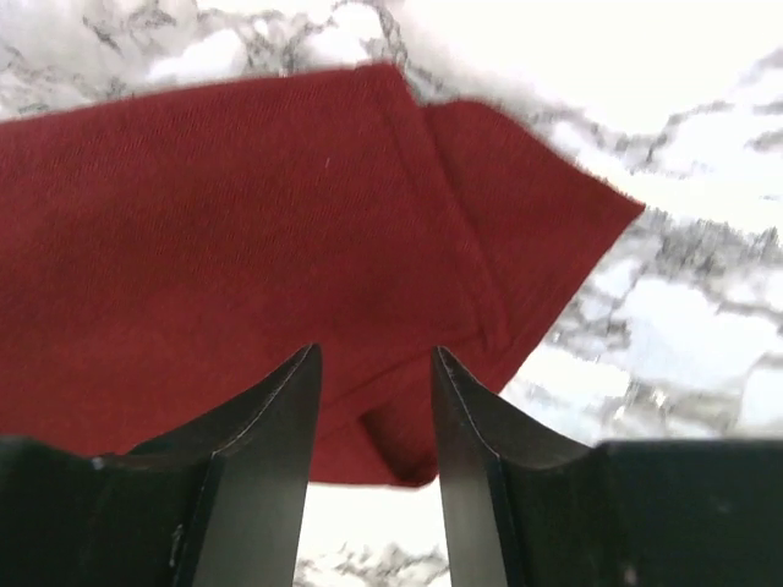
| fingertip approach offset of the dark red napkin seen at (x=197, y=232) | 4.1 centimetres |
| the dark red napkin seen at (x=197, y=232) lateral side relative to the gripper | left |
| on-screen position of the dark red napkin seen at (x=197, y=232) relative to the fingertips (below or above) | above |
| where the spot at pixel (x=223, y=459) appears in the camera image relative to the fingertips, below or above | below |
